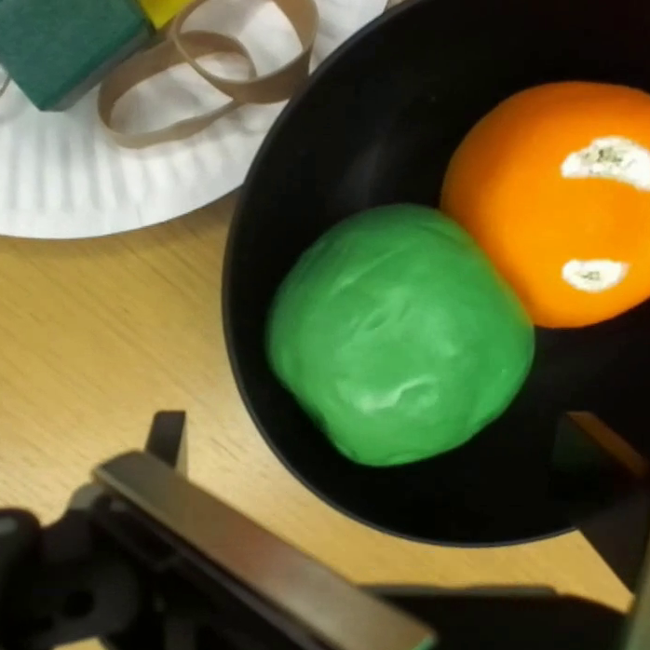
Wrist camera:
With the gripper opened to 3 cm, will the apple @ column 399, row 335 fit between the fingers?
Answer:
No
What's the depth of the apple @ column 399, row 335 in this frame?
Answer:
18.6 cm
